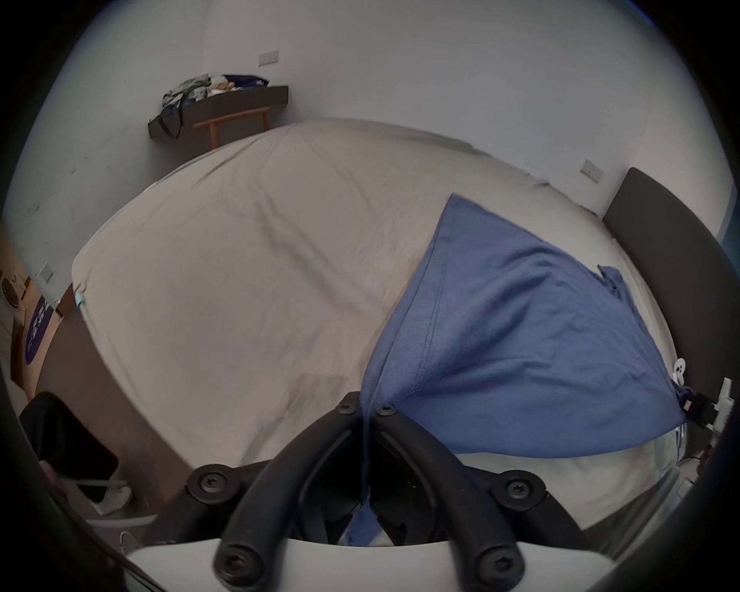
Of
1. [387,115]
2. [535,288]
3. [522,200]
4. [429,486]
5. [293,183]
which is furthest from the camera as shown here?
[387,115]

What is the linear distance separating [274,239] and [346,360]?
0.610 feet

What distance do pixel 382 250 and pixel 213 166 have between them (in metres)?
0.565

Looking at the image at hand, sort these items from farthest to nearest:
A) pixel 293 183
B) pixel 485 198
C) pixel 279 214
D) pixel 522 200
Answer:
pixel 522 200, pixel 485 198, pixel 293 183, pixel 279 214

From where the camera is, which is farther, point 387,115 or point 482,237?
point 387,115

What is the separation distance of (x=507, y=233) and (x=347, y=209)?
0.918ft

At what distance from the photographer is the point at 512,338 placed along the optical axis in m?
0.199

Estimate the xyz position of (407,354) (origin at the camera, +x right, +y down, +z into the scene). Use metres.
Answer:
(0.028, 0.044, 0.164)

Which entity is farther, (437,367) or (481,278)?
(481,278)

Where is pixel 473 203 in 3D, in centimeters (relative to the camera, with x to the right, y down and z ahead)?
(21.2, -19.4, 39.7)

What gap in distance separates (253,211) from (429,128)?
1.211 meters

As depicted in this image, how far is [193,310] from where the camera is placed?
7.24 inches

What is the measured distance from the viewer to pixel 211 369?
0.501 feet

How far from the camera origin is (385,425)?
2.98 inches

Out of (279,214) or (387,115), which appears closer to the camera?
(279,214)

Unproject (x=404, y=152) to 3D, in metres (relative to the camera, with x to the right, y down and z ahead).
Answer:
(0.109, -0.471, 0.611)

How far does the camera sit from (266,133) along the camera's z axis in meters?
0.709

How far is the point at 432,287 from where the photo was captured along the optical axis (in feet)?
0.740

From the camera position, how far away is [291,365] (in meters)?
0.169

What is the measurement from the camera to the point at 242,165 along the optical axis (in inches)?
17.22

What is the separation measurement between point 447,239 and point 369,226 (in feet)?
0.371

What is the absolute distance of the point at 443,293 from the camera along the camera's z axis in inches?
8.62

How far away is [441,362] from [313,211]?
0.906ft
